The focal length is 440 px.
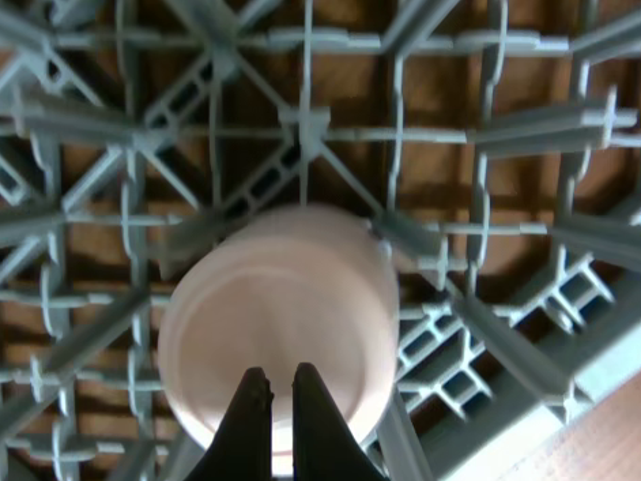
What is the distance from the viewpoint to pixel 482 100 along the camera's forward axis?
18.8cm

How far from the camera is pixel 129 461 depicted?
19.3 centimetres

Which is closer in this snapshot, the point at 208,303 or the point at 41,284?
the point at 208,303

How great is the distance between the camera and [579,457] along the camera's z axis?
231 millimetres

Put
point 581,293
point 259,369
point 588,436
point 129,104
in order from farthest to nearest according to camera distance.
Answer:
point 588,436 → point 581,293 → point 129,104 → point 259,369

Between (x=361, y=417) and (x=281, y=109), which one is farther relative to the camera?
(x=281, y=109)

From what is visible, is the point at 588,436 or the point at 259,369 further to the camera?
the point at 588,436

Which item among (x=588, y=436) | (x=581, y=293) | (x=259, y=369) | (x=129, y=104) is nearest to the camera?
(x=259, y=369)

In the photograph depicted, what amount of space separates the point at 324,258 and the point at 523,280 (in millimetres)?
139

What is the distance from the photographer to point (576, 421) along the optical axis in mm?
228

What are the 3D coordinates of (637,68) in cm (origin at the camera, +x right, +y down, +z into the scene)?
(13.7, -7.4, 20.0)

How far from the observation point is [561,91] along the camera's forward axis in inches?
7.83

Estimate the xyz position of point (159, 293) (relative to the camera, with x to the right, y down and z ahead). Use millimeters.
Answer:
(-74, 24, 198)

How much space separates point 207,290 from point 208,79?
4.47 inches

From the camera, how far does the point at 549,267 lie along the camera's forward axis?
0.206 meters

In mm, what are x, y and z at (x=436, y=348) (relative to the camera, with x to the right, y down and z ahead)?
(53, 49, 207)

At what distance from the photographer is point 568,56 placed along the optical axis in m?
0.194

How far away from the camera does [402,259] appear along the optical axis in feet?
0.635

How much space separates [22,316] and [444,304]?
7.91 inches

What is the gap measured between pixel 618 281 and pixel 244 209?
0.558 feet

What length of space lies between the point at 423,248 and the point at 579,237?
0.088 m

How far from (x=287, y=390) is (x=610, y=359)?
0.156 metres

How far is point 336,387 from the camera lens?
0.341 feet
